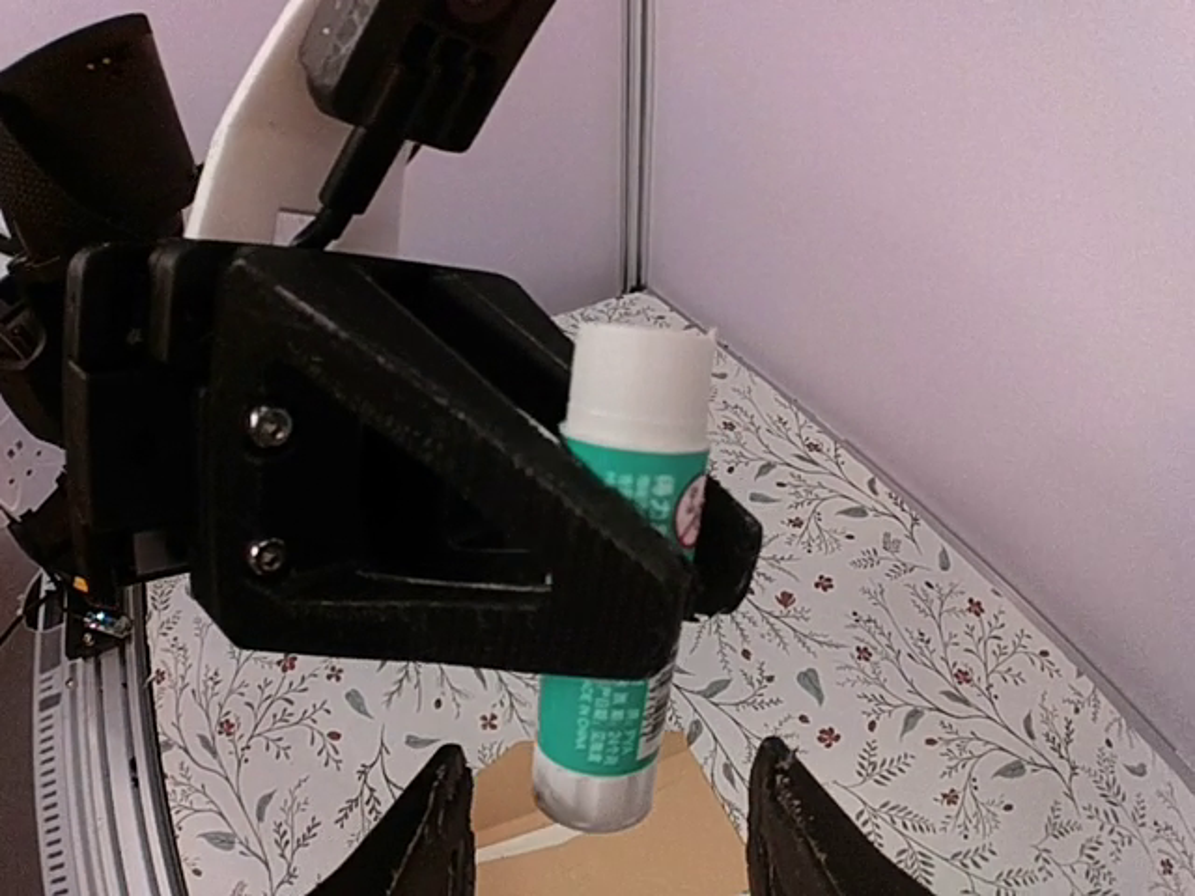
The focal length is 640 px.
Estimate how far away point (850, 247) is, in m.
0.57
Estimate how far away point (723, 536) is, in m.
0.09
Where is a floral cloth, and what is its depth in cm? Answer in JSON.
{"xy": [964, 742], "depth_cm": 39.6}
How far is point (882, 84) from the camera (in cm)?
46.0
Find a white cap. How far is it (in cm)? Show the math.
Location: (641, 378)
Edges: (572, 382), (710, 395)
Size in pixels = √((710 − 572)² + (395 − 382)²) = 139 px
Real size ≈ 1.6 cm
Distance = focal length × real size / size in pixels = 640 × 1.6 / 139 = 7.4 cm
